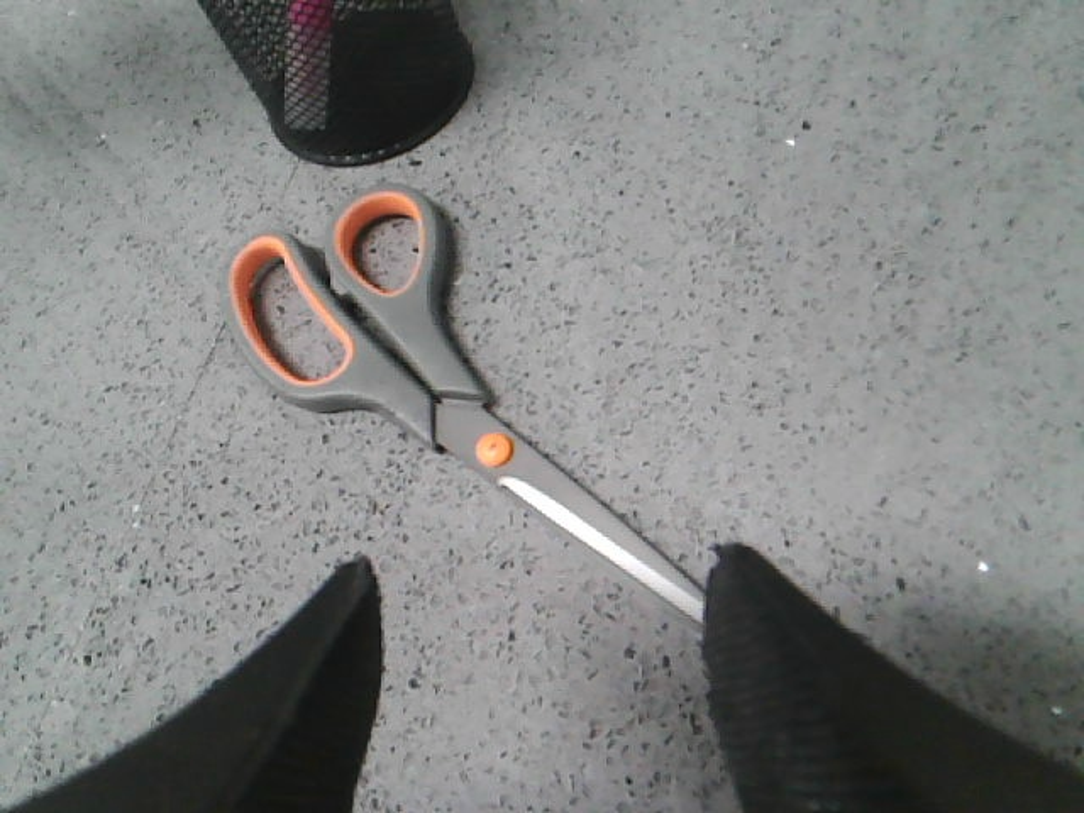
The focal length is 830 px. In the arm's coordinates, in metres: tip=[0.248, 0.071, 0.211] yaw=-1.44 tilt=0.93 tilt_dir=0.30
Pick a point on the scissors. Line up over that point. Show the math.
Scissors: pixel (403, 371)
Going straight down, the gripper lands at: (647, 730)
Gap right in the image ≈ -0.062 m
Gap up in the image ≈ 0.103 m
Image right, in the arm's axes = (cos(yaw), sin(yaw)) = (cos(-1.44), sin(-1.44)) = (0.130, -0.991)
Image up, in the arm's axes = (-sin(yaw), cos(yaw)) = (0.991, 0.130)
Move = gap right × image right + gap up × image up = -0.062 × (0.130, -0.991) + 0.103 × (0.991, 0.130) = (0.094, 0.075) m
Target = tip + move = (0.248, 0.071) + (0.094, 0.075) = (0.342, 0.146) m
Length of the move = √(0.094² + 0.075²) = 0.120 m
Already lined up (within 0.02 m)? 0.120 ≥ 0.02, so no
